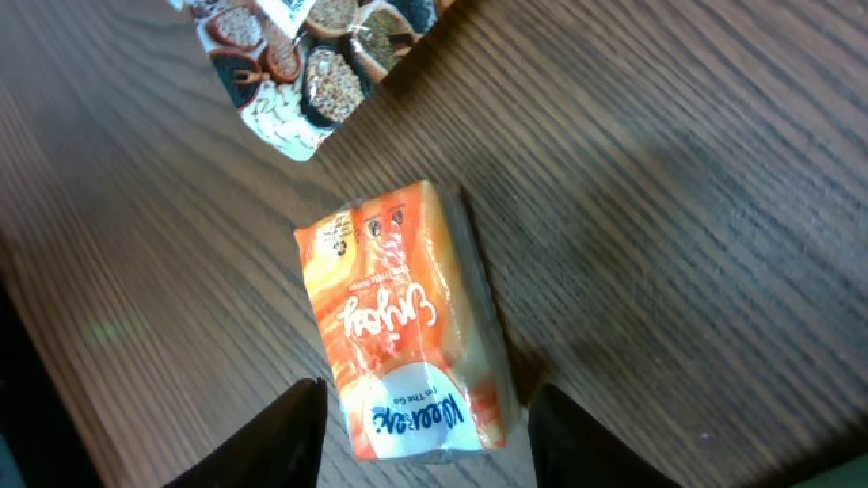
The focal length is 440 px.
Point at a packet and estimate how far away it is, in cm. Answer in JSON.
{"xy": [396, 285], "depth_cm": 12.4}
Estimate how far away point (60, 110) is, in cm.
23.4
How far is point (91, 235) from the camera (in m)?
0.23
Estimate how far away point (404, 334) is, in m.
0.12
